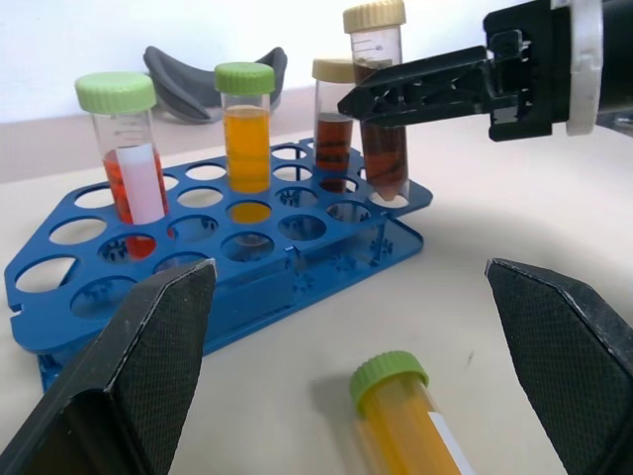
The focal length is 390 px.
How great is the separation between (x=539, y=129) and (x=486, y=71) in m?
0.037

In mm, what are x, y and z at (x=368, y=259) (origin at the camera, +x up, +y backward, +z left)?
(-13, -264, -35)

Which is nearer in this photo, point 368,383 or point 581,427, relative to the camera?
point 581,427

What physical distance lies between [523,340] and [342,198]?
17.6 cm

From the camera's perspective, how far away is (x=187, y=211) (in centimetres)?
23.1

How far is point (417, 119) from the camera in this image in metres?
0.198

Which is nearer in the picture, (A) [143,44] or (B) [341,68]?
(B) [341,68]

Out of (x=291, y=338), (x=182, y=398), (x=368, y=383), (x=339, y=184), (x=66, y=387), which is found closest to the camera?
(x=66, y=387)

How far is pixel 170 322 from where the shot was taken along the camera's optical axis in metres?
0.074

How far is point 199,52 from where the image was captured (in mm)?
551

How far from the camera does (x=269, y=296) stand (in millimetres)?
210

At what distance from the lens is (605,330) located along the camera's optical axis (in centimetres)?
6.4

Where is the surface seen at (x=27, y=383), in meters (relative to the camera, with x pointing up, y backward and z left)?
(-0.067, -0.179, 0.134)

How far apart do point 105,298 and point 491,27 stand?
21.9 cm

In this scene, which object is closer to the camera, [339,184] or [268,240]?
[268,240]

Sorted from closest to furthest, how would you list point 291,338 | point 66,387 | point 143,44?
1. point 66,387
2. point 291,338
3. point 143,44

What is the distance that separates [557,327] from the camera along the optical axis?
73mm

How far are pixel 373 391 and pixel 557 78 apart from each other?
0.503 feet

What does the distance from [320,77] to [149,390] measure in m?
0.230

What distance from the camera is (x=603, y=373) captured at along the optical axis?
6.1cm

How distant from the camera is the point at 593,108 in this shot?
163 mm

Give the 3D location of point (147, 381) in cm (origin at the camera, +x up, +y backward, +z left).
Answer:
(-2.4, -6.5, 2.8)

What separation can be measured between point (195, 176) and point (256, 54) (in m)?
0.385
